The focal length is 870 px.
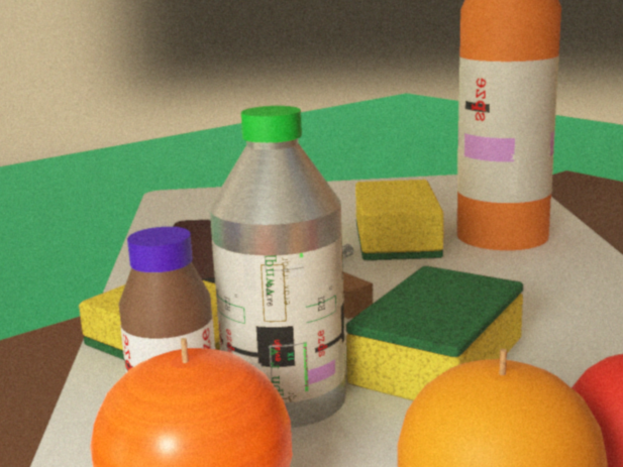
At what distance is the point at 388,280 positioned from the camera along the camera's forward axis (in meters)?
0.641

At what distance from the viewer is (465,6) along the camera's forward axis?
2.178ft

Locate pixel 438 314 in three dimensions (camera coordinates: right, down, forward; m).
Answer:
(0.072, 0.046, 0.488)

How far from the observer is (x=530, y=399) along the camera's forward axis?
0.324 metres

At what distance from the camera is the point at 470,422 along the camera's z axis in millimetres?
321

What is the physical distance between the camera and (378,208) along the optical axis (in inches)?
26.88

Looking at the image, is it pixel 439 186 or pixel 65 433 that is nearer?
pixel 65 433

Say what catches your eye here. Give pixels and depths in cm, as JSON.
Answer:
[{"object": "bottle", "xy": [282, 266], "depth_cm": 42.2}, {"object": "sponge", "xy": [399, 220], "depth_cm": 67.2}]

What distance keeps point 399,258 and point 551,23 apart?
21.1 centimetres

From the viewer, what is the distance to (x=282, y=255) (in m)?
0.420

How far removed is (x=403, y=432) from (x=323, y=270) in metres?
0.109

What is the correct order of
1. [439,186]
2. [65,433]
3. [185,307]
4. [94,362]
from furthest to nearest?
[439,186] → [94,362] → [65,433] → [185,307]

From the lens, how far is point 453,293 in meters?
0.516

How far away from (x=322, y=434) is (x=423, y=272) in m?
0.147

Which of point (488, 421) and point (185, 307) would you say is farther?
point (185, 307)

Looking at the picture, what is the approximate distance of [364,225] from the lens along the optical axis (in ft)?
2.210

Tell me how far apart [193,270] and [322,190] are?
7.5cm

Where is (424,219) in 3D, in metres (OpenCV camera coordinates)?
(0.088, -0.011, 0.672)
